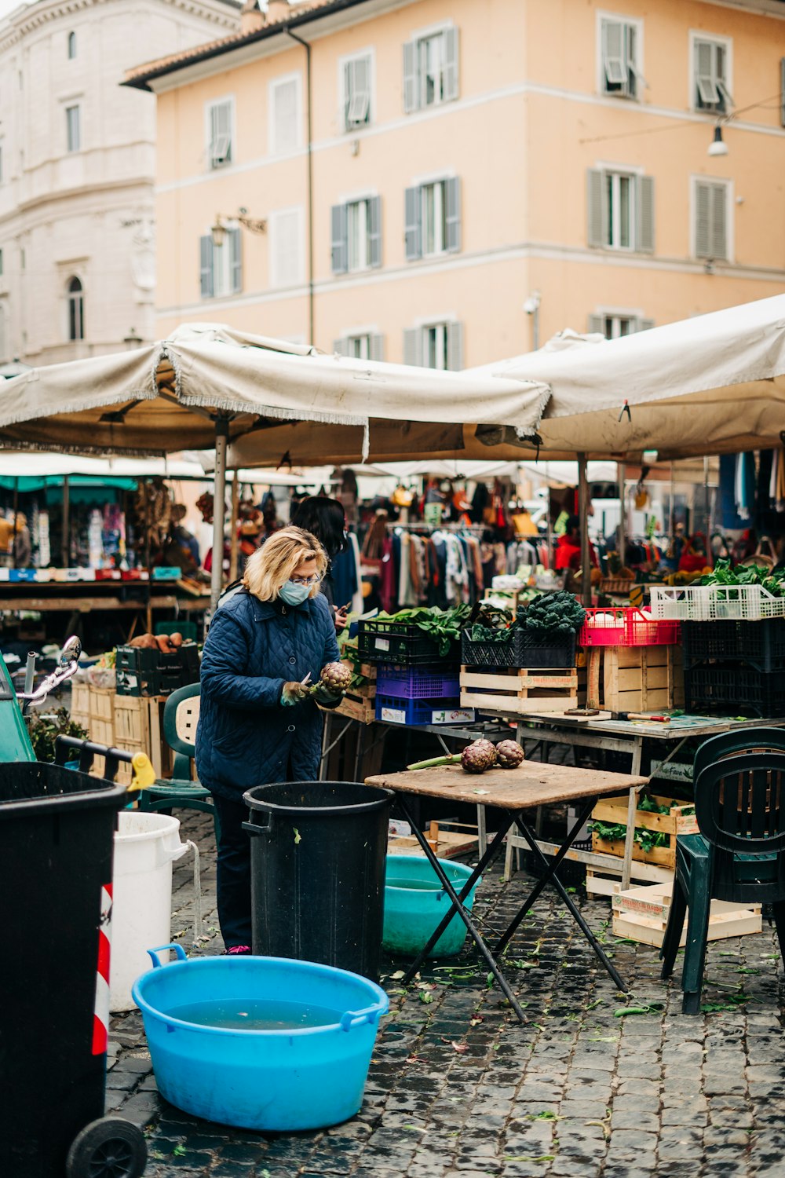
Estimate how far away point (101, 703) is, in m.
9.04
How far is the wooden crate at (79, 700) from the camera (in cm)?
935.2
